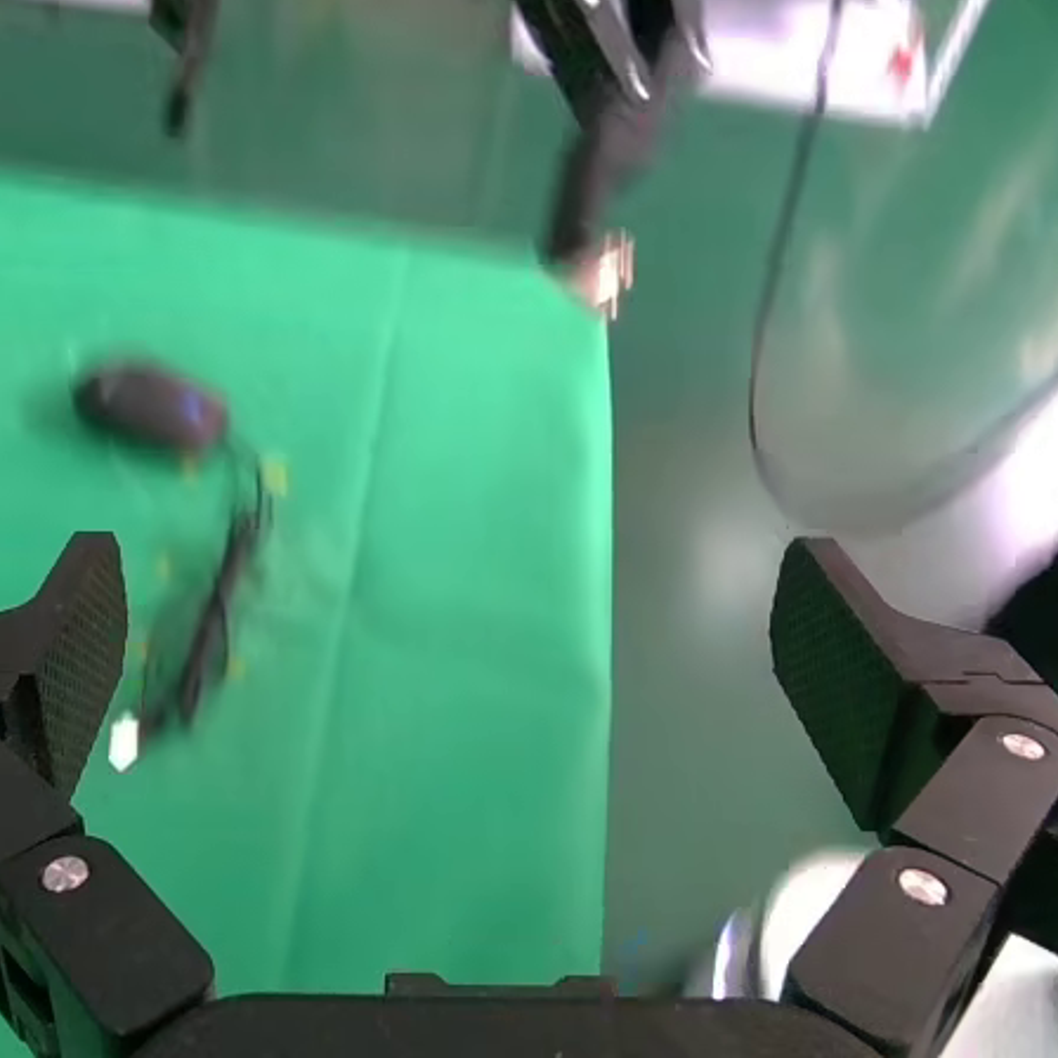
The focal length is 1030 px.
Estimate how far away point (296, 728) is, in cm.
54.6
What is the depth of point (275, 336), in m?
0.74
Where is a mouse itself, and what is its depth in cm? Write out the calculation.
Position in the image: (138, 397)
Edges: (77, 386), (226, 424)
Span in the image = √((226 − 77)² + (424 − 386)²) = 154 px
True span ≈ 10.1 cm
Depth = focal length × true span ÷ span in the image = 1030 × 10.1 ÷ 154 = 67.6 cm
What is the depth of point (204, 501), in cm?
63.9
